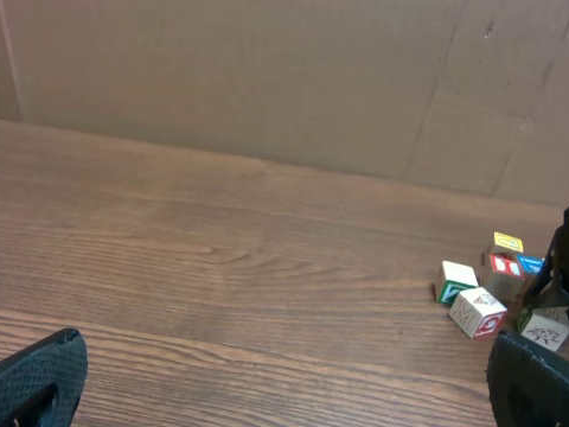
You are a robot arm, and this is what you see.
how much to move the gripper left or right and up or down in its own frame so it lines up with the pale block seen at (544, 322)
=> 22.8 cm to the right / 15.6 cm down.
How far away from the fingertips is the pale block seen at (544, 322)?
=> Approximately 33.3 cm.
